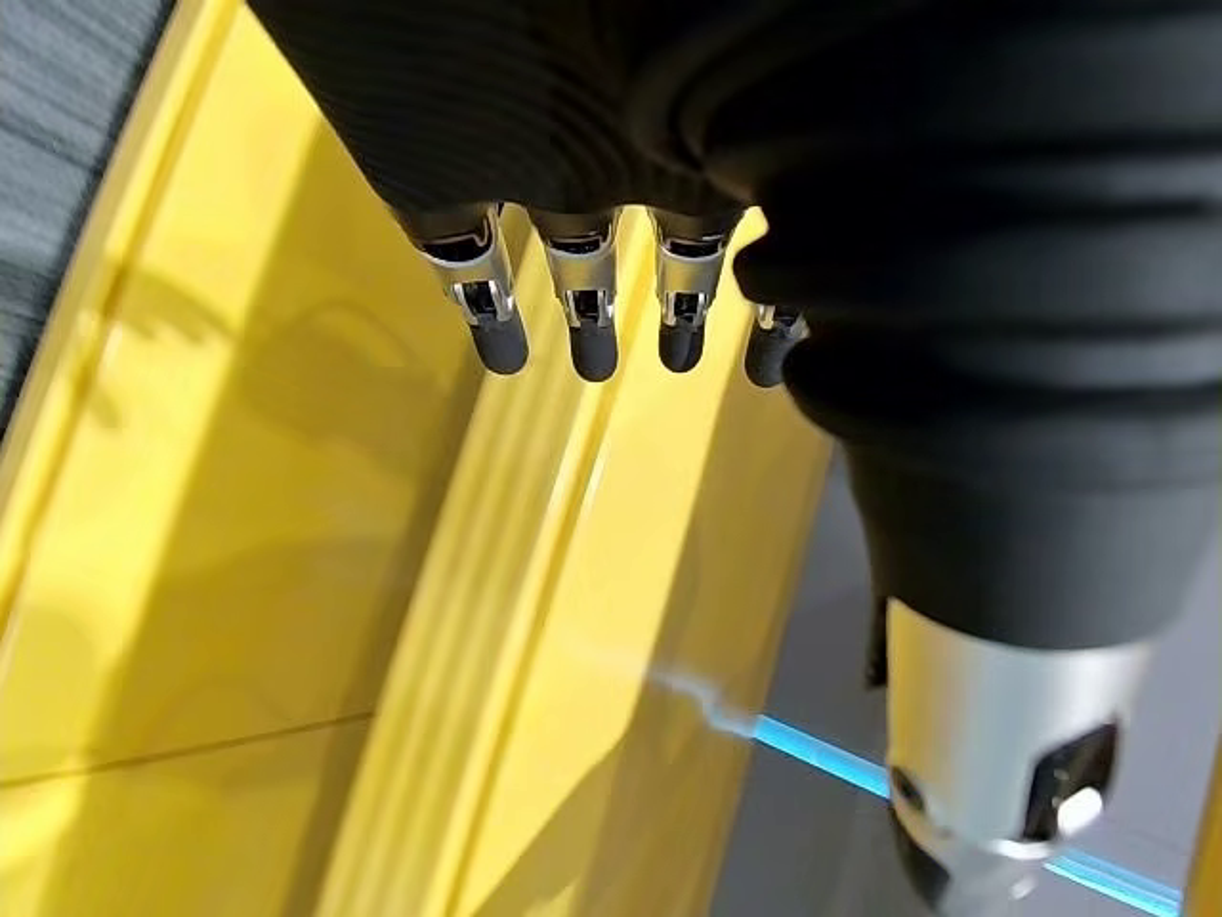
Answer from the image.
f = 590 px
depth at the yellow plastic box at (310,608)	20.4 inches.
